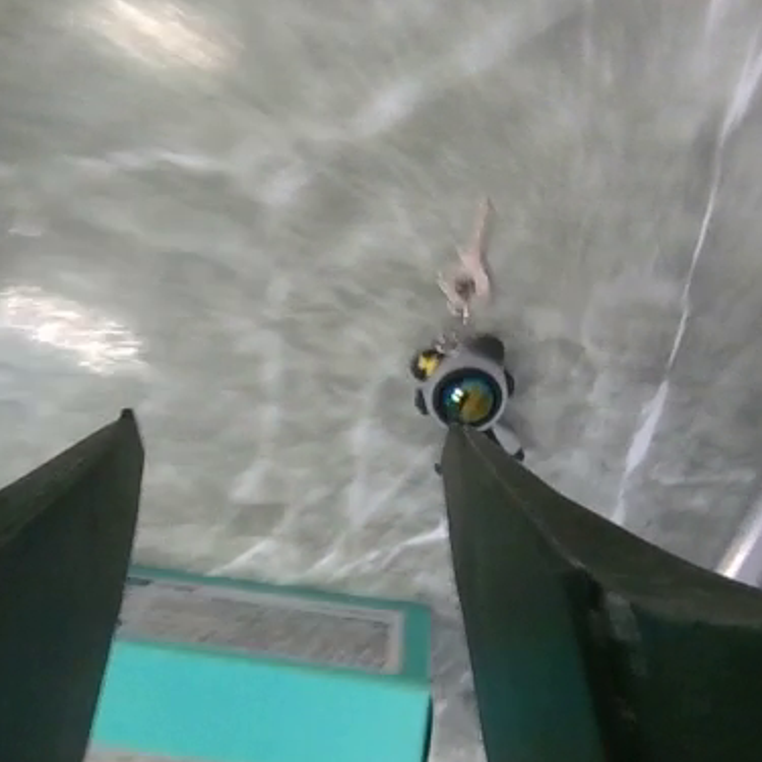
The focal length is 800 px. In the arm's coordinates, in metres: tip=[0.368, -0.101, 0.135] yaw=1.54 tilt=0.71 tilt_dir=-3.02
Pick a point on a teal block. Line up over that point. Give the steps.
Teal block: pixel (297, 683)
Where the gripper would land: (353, 333)
Error right in the picture ≈ -0.012 m
Error up in the picture ≈ -0.102 m
Picture right, in the arm's axes = (cos(yaw), sin(yaw)) = (cos(1.54), sin(1.54)) = (0.031, 1.000)
Picture up, in the arm's axes = (-sin(yaw), cos(yaw)) = (-1.000, 0.031)
Move = error right * picture right + error up * picture up = -0.012 * (0.031, 1.000) + (-0.102) * (-1.000, 0.031) = (0.102, -0.015) m
New position = tip + move = (0.368, -0.101) + (0.102, -0.015) = (0.470, -0.116) m
Distance to move = sqrt(0.102^2 + (-0.015)^2) = 0.103 m
Lined up to begin with (within 0.02 m)? 0.103 >= 0.02, so no
